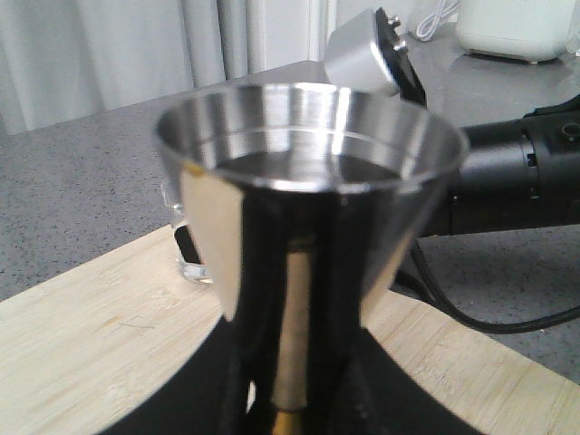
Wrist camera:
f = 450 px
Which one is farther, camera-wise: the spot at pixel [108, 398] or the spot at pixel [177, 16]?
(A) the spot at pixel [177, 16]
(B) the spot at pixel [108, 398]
(A) the spot at pixel [177, 16]
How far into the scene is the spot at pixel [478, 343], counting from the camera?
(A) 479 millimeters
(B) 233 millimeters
(B) 233 millimeters
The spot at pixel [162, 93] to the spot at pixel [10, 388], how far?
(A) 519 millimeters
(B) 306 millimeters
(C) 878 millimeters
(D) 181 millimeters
(A) 519 millimeters
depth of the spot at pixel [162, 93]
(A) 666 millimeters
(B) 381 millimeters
(A) 666 millimeters
